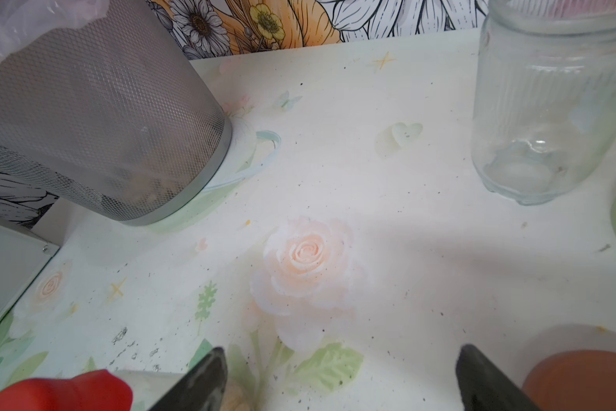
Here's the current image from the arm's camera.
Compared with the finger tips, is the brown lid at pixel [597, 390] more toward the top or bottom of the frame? bottom
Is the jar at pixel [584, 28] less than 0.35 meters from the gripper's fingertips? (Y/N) Y
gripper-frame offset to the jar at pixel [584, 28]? right: 0.092 meters, up: 0.100 meters, forward: 0.057 meters
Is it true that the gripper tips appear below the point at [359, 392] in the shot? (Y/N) N
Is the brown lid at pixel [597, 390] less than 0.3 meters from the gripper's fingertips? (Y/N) Y
